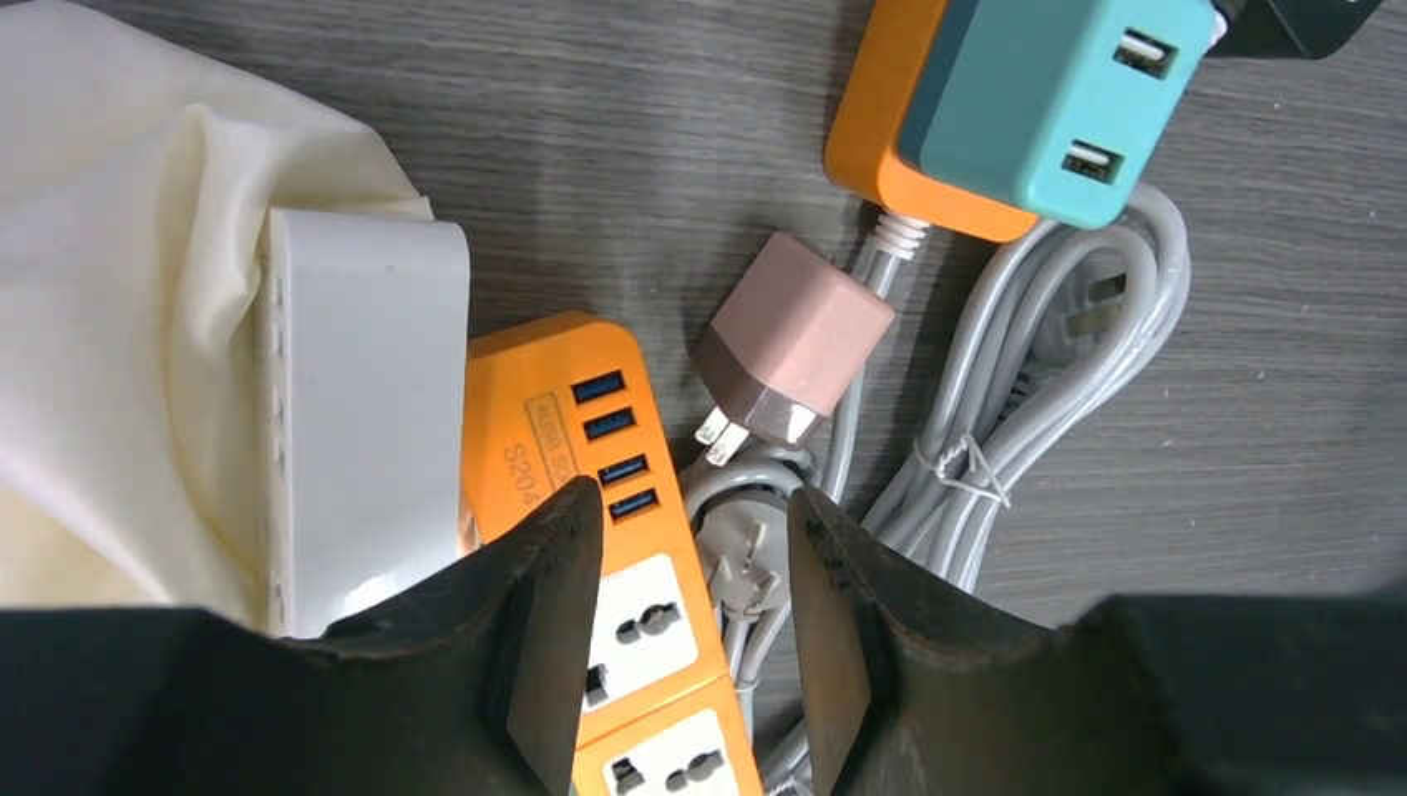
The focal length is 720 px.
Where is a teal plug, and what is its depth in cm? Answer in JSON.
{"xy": [1052, 83], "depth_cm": 11.9}
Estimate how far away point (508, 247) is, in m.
0.18
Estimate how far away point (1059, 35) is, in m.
0.12
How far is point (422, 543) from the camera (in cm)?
14.6
